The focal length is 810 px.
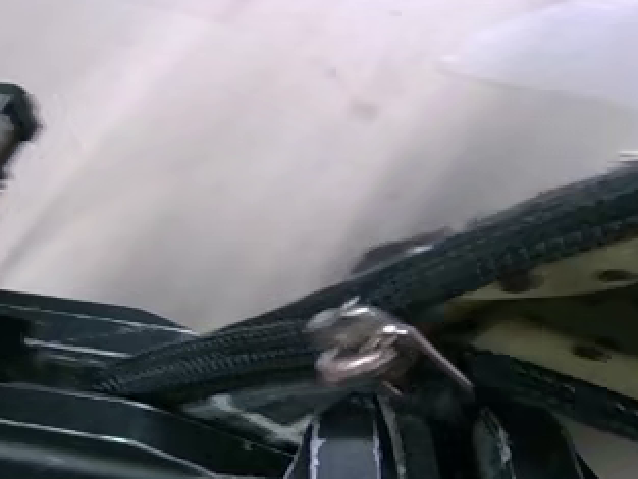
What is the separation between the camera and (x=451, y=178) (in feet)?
0.659

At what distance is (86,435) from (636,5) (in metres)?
0.179

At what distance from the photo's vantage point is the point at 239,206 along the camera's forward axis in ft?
0.753

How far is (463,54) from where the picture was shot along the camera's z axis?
9.02 inches

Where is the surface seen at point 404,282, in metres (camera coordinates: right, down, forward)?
(0.008, 0.004, 0.076)

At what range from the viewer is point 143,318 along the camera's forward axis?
0.125 meters

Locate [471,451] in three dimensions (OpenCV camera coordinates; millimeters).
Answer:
(14, 19, 72)

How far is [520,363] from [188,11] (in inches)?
10.85

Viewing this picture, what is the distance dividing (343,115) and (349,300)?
16.0cm

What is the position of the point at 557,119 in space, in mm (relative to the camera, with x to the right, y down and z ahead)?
(59, -29, 200)

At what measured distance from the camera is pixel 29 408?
0.110 m

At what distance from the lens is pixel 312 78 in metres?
0.254

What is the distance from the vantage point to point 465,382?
0.077 meters

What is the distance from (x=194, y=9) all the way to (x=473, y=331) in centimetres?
27.1

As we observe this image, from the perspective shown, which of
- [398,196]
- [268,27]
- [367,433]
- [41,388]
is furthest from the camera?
[268,27]

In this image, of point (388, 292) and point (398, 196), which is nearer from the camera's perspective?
point (388, 292)

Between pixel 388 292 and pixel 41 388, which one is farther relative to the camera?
pixel 41 388

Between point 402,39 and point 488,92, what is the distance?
41 mm

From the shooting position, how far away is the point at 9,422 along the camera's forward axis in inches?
4.28

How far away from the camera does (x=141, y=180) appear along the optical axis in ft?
0.852

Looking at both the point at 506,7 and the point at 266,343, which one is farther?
the point at 506,7

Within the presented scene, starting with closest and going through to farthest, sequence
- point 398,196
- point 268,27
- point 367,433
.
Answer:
point 367,433 < point 398,196 < point 268,27
